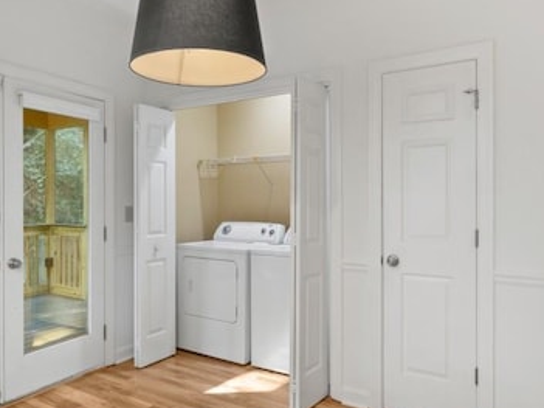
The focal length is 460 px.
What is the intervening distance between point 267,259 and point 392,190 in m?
1.21

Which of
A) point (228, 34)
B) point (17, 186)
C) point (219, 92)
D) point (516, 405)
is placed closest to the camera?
point (228, 34)

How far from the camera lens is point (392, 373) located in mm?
2837

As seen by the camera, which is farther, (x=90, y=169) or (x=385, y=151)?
(x=90, y=169)

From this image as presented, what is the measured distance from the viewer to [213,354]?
3792mm

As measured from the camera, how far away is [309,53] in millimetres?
3166

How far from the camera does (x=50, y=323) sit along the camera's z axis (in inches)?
126

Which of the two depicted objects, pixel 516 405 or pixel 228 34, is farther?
pixel 516 405

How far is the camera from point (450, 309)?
8.74ft

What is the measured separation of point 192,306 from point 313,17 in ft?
8.17

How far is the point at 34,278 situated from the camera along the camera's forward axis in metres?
3.08

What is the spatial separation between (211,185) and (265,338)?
1.98 meters

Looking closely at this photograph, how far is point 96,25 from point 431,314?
3148mm

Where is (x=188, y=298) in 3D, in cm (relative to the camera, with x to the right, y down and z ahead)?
(-74, 83, 395)

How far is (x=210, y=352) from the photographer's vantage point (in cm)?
381

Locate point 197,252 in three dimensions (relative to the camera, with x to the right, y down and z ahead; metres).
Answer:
(-0.64, 0.42, 3.89)

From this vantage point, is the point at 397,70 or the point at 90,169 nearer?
the point at 397,70

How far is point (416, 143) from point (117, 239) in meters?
2.38

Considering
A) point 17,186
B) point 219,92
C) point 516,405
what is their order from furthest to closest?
point 219,92 > point 17,186 > point 516,405

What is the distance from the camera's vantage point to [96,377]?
333 cm

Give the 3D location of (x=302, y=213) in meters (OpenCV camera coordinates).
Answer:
(0.19, 0.06, 2.84)

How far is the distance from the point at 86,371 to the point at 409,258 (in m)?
2.52

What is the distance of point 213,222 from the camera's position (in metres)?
4.95
